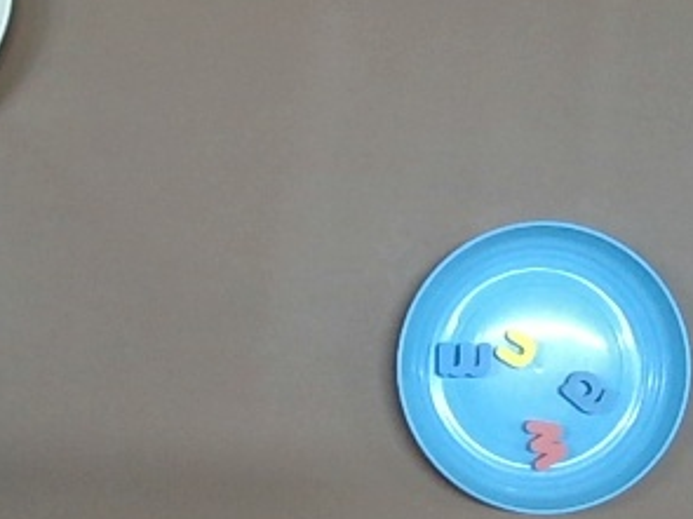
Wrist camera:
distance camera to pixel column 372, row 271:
64 centimetres
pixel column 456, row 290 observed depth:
62 centimetres
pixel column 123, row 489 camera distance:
63 centimetres
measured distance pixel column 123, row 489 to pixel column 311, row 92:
31 centimetres
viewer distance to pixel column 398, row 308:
64 centimetres
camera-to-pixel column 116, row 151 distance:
66 centimetres
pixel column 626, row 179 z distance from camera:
64 centimetres
